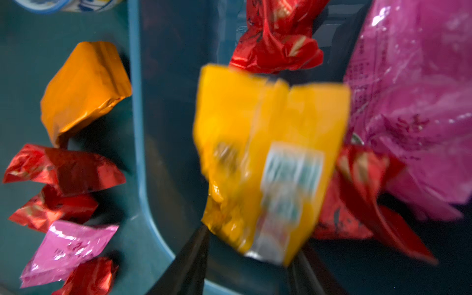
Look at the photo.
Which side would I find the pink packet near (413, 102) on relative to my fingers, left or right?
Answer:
Right
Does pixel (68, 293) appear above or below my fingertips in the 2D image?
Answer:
Below
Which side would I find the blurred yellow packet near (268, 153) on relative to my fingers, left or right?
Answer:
Right
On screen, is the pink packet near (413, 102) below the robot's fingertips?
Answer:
No
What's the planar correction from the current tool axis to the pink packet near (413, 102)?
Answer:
0.074 m to the right and 0.072 m up
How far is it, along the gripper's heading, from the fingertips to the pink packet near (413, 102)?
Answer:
0.008 m
